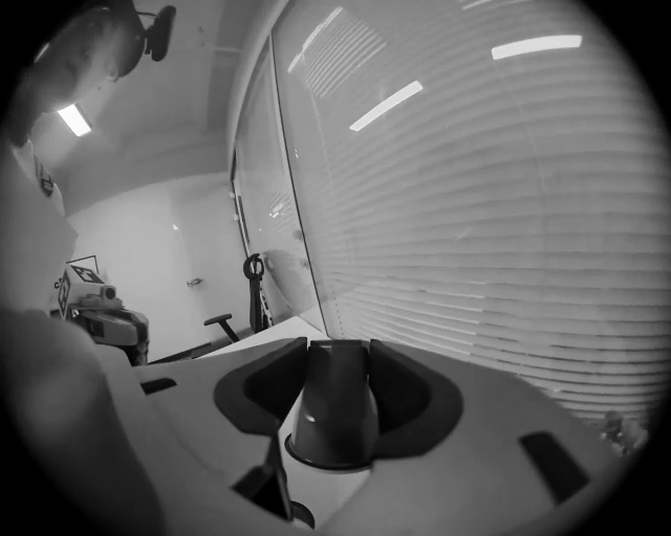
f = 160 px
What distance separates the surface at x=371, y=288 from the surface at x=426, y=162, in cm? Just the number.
27.3
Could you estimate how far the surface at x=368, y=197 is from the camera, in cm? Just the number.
30.2
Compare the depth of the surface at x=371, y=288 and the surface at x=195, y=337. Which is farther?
surface at x=195, y=337
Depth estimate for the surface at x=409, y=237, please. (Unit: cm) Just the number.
25.8
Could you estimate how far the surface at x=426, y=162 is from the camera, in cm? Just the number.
19.6
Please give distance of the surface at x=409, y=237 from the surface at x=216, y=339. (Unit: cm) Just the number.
267.4
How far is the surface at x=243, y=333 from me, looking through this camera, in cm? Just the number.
204.9
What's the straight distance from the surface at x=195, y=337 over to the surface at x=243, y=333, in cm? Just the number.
70.3
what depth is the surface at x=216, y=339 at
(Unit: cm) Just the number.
183.5
